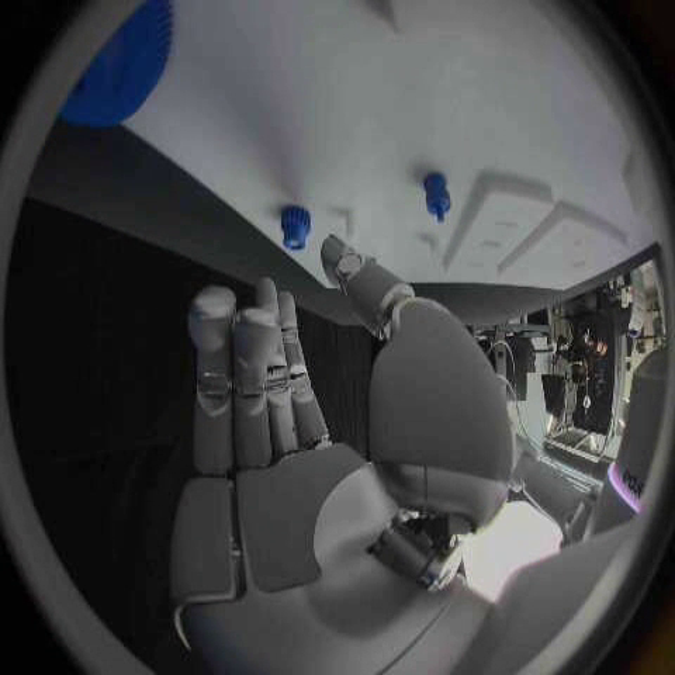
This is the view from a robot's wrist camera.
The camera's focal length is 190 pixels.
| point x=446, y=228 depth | 0.12 m |
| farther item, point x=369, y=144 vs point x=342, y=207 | point x=342, y=207 |
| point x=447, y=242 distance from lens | 0.14 m |
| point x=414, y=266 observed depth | 0.20 m |
